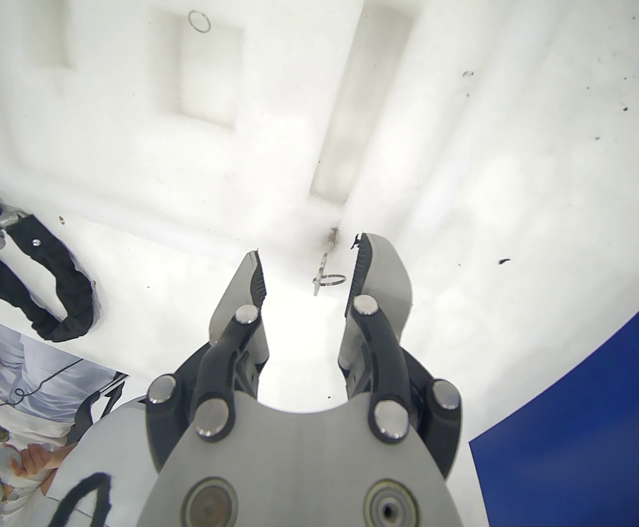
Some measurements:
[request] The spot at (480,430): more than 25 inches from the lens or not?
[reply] No
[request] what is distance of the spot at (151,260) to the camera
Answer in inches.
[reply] 9.2 inches or so.
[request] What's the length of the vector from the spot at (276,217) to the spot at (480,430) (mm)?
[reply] About 399 millimeters, straight-line.
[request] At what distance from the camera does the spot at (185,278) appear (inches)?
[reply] 9.4 inches.
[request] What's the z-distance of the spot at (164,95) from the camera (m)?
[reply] It's about 0.126 meters away.
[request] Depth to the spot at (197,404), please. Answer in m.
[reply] 0.061 meters, roughly.
